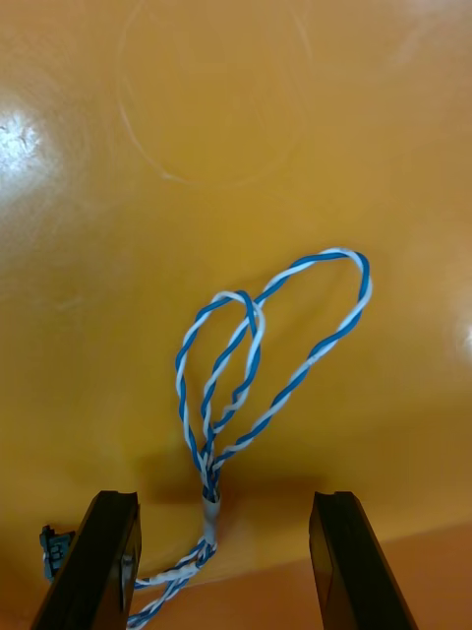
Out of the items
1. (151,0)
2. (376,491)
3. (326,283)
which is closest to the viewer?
(151,0)

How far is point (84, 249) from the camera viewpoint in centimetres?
8.0

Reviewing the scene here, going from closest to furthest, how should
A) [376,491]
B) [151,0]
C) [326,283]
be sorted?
[151,0] < [326,283] < [376,491]

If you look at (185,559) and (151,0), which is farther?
(185,559)

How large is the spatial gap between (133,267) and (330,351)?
0.048 m

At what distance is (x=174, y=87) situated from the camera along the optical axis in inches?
2.61

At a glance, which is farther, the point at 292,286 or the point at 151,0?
the point at 292,286

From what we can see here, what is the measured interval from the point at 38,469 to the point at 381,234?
10.9 centimetres

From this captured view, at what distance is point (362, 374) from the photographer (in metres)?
0.091

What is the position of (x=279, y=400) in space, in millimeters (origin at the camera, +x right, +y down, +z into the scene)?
(11, 18, 81)

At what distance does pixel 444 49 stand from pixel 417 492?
0.106m

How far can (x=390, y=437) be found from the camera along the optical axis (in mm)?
100

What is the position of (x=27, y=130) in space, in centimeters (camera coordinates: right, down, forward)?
(-3.7, -3.4, 7.1)

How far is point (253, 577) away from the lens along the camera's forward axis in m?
0.130

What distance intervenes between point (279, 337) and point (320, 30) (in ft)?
0.188

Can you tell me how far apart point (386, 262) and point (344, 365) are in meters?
0.026

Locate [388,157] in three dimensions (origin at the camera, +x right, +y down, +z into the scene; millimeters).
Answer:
(29, -29, 70)

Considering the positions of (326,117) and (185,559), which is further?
(185,559)

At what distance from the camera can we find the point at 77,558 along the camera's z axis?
0.273ft

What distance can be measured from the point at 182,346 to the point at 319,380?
0.110 feet

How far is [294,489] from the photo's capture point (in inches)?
4.35

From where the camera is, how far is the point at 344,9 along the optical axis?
0.060 metres

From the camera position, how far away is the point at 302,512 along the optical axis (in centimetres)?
11.5
